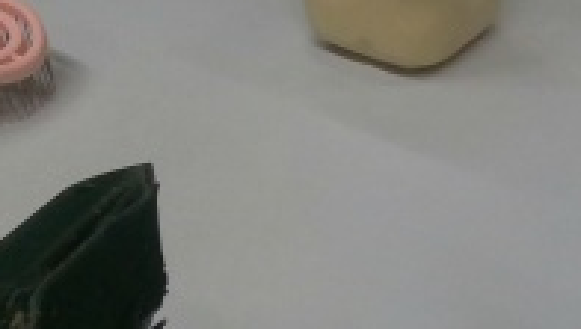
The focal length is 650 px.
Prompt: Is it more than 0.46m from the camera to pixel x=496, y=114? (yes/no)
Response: no

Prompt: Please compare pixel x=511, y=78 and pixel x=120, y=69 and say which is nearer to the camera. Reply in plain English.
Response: Of pixel x=511, y=78 and pixel x=120, y=69, nearest the camera position is pixel x=511, y=78.

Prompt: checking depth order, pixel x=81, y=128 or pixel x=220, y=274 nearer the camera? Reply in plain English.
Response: Between pixel x=81, y=128 and pixel x=220, y=274, the one that comes first in depth is pixel x=220, y=274.

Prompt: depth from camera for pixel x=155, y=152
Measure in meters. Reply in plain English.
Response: The estimated depth of pixel x=155, y=152 from the camera is 0.277m.

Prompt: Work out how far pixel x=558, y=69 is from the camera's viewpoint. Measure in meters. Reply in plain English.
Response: Relative to the camera, pixel x=558, y=69 sits at a depth of 0.295m.

